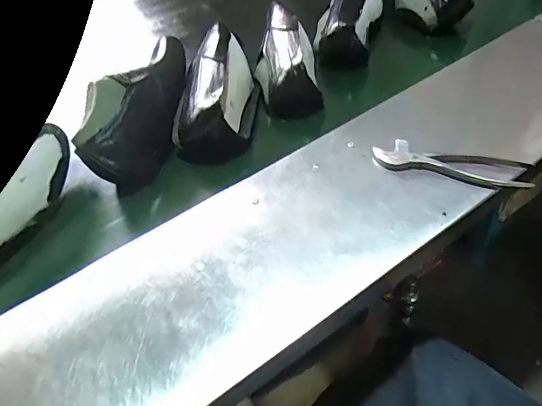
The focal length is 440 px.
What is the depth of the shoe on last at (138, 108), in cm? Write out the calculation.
Edge pixels: (167, 35), (120, 197)
Real size across the line of sight ≈ 24.4 cm
Size in the image = √((167 - 120)² + (197 - 35)²) = 169 px
Depth = focal length × real size / size in the image = 440 × 24.4 / 169 = 63.5 cm
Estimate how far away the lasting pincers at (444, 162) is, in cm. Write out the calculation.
Edge pixels: (372, 154), (534, 184)
Real size across the line of sight ≈ 20.7 cm
Size in the image = √((534 - 372)² + (184 - 154)²) = 165 px
Depth = focal length × real size / size in the image = 440 × 20.7 / 165 = 55.2 cm
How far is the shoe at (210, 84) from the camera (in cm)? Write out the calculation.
Edge pixels: (221, 22), (193, 163)
Real size across the line of sight ≈ 22.2 cm
Size in the image = √((221 - 193)² + (163 - 22)²) = 144 px
Depth = focal length × real size / size in the image = 440 × 22.2 / 144 = 67.8 cm
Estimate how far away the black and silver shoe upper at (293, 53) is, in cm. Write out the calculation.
Edge pixels: (272, 2), (297, 119)
Real size across the line of sight ≈ 19.7 cm
Size in the image = √((297 - 272)² + (119 - 2)²) = 120 px
Depth = focal length × real size / size in the image = 440 × 19.7 / 120 = 72.2 cm
